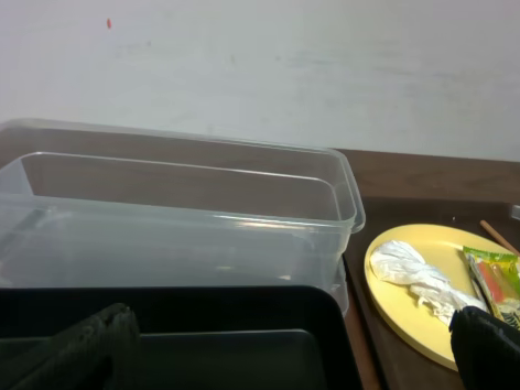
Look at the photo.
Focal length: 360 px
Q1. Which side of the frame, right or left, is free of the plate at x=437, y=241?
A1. left

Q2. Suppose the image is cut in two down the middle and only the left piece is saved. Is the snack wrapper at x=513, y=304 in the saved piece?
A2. no

